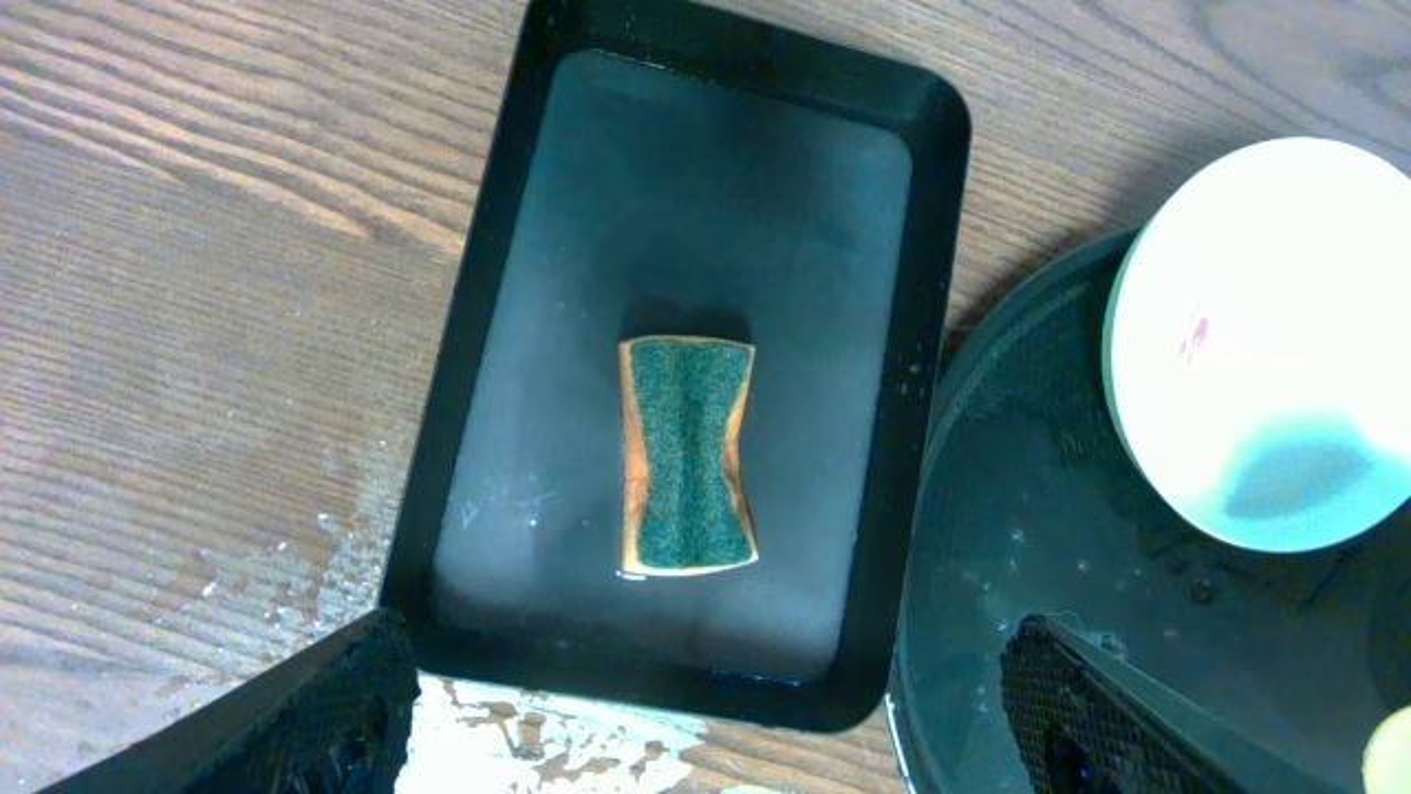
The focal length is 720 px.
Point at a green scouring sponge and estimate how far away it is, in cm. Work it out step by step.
Pixel: (688, 451)
Edge pixels: (688, 336), (688, 576)
Size in pixels = 576 - 336 = 240 px
True size ~ 9.3 cm
Distance = focal length * true size / size in pixels = 720 * 9.3 / 240 = 27.9 cm
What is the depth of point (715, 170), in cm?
32.0
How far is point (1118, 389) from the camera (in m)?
0.314
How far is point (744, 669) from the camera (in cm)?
29.7
